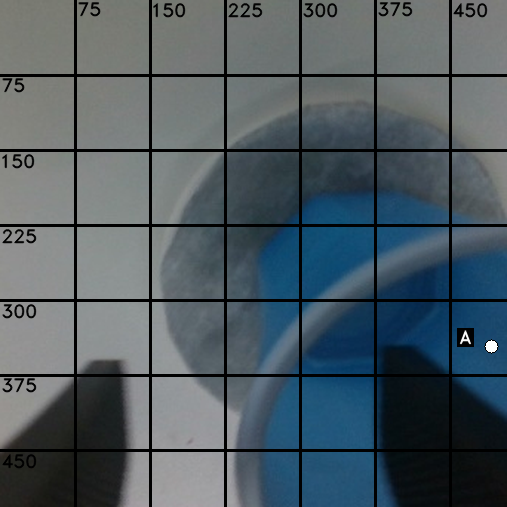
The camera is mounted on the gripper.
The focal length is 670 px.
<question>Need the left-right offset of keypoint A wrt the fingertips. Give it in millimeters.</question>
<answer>right: 66 mm</answer>
